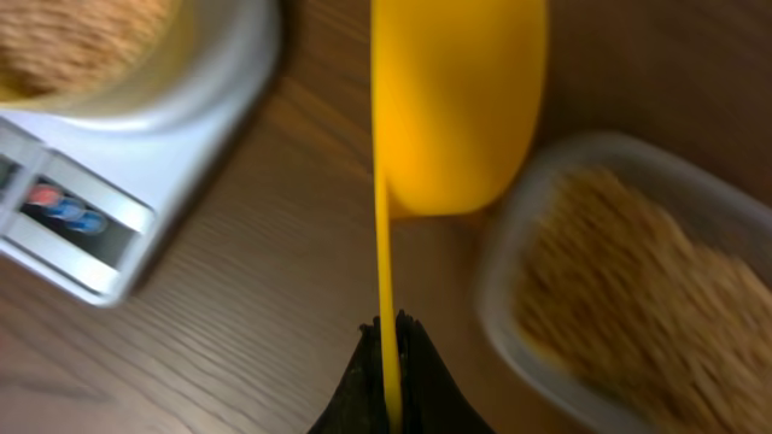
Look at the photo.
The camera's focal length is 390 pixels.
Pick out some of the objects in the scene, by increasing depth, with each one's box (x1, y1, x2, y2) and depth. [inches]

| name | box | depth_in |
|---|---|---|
| clear plastic container | [476, 133, 772, 434] | 7.2 |
| yellow bowl | [0, 0, 195, 117] | 7.3 |
| white kitchen scale | [0, 0, 280, 306] | 8.3 |

